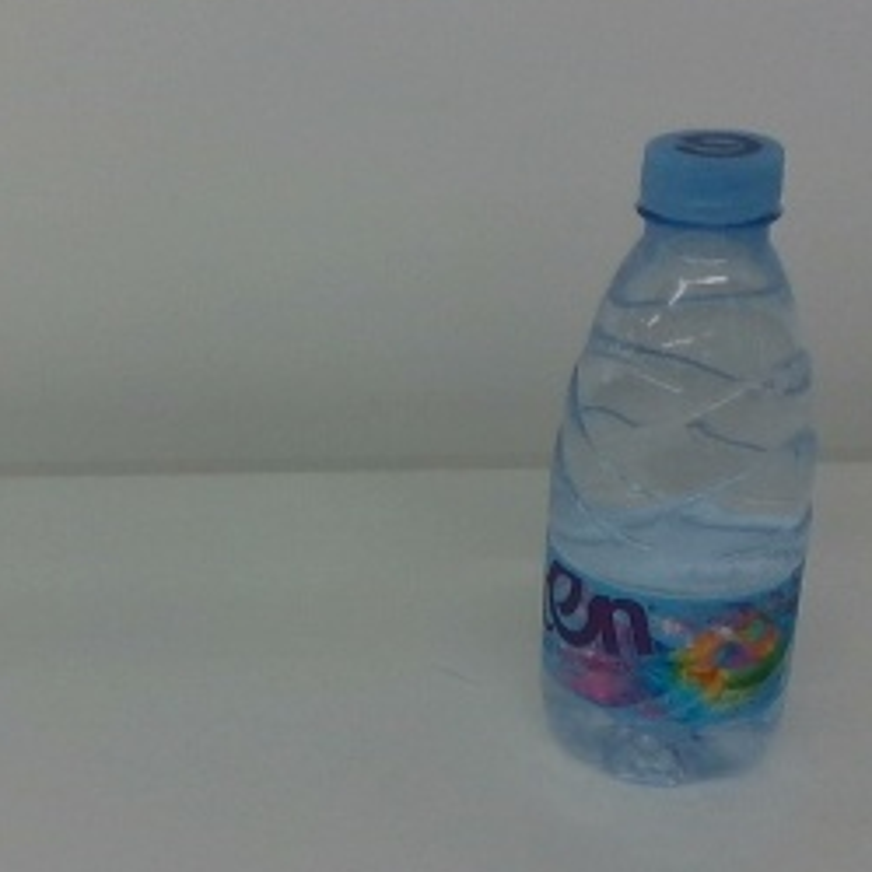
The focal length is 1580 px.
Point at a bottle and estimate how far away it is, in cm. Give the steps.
Pixel: (684, 471)
Edges: (652, 781), (716, 133)
Apparent span = sqrt((716 - 652)^2 + (781 - 133)^2) = 651 px
True span: about 16.2 cm
Depth = focal length * true span / apparent span = 1580 * 16.2 / 651 = 39.3 cm
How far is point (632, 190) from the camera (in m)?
0.617
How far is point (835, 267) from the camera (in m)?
0.631
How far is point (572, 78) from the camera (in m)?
0.597
